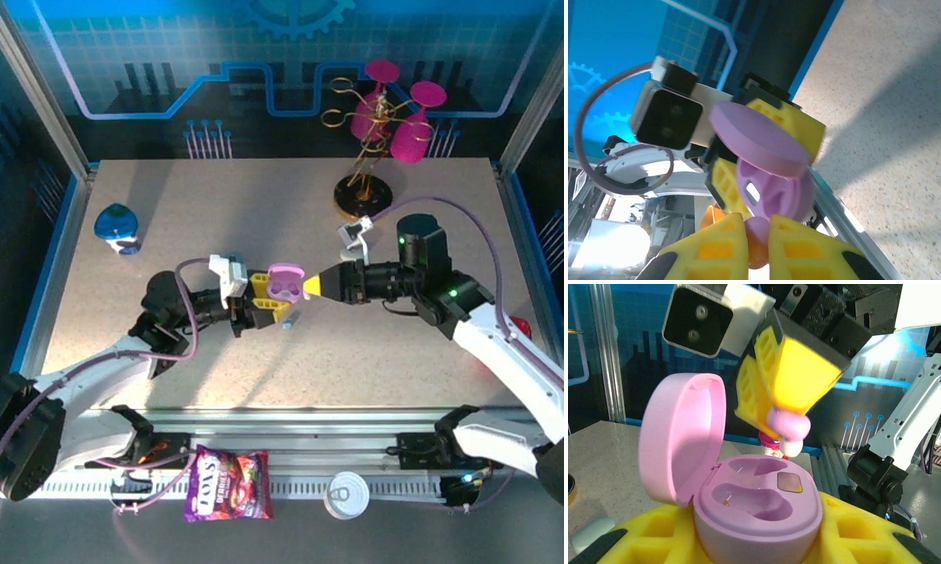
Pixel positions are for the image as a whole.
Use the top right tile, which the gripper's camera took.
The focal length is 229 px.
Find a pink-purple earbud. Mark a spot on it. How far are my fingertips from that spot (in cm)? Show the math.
Where the fingertips would meet: at (758, 227), depth ≈ 9.3 cm
Pink-purple earbud: at (756, 229), depth ≈ 8.6 cm
Ahead = object depth - fingertip depth = 8.6 - 9.3 = -0.7 cm
Right of the fingertips ≈ -0.1 cm
Down from the fingertips ≈ -0.2 cm
Distance = √(ahead² + right² + down²) = √((-0.7)² + (-0.1)² + (-0.2)²) = 0.7 cm
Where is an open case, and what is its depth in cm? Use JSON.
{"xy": [780, 187], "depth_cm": 11.1}
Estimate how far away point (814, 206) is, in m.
0.478
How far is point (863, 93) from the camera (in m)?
0.451
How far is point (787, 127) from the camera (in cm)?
13.0
